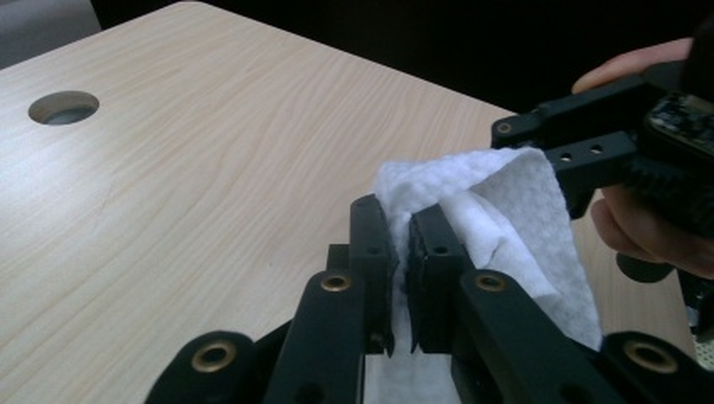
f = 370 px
Tell me the distance from the viewpoint to the point at (199, 209). (in millimetres) A rough figure will do.
262 millimeters

Along the viewing direction, how far away is the point at (598, 98), in millimetres? A rough figure will do.
132 millimeters

Distance of the point at (255, 88) relative to the point at (605, 322), in millimetres? A rough figure will do.
361 millimeters

At what distance from the camera does the point at (255, 88) appear, in millimetres? A rough figure will do.
370 millimeters

